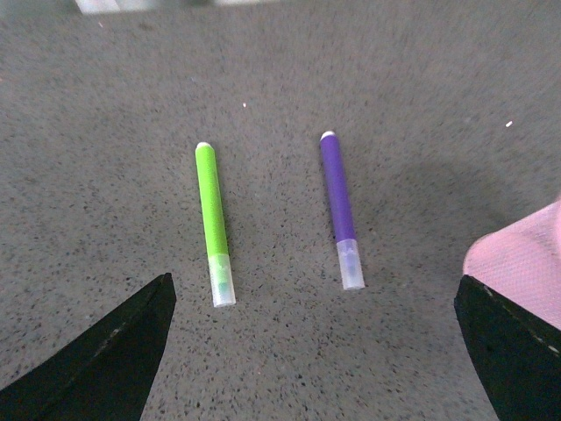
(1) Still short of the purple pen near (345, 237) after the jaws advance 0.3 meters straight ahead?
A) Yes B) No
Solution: B) No
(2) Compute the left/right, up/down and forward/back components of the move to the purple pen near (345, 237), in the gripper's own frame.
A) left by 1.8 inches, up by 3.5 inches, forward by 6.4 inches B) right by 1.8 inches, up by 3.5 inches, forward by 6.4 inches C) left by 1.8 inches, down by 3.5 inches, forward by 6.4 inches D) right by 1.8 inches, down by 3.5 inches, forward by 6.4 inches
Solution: D) right by 1.8 inches, down by 3.5 inches, forward by 6.4 inches
